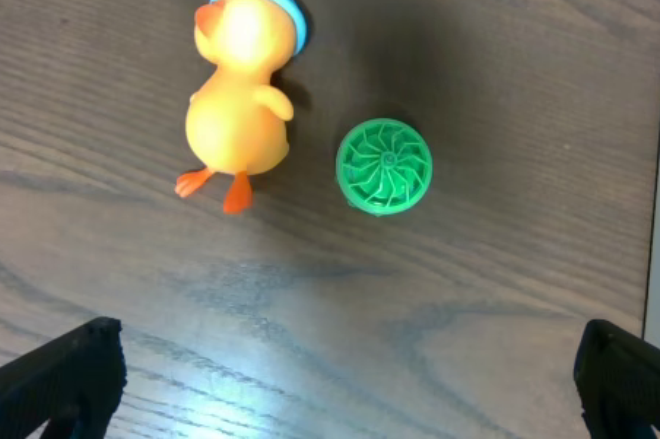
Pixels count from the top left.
Compared to the duck, does the green toy lie to the left or the right in this wrist-camera image?
=> Right.
To drag the duck across to the green toy, does it go up or down in the image?
=> Down.
